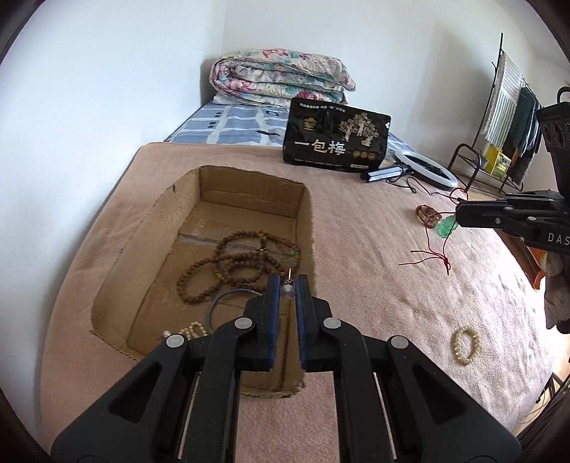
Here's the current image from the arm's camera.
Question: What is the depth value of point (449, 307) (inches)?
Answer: Roughly 9.4 in.

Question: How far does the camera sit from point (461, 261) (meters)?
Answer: Roughly 0.314 m.

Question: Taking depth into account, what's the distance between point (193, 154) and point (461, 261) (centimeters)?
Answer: Roughly 60.1 cm.

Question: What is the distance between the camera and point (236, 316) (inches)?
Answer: Roughly 7.9 in.

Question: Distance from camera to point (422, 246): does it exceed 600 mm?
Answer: No.

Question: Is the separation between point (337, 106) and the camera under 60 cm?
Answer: Yes.

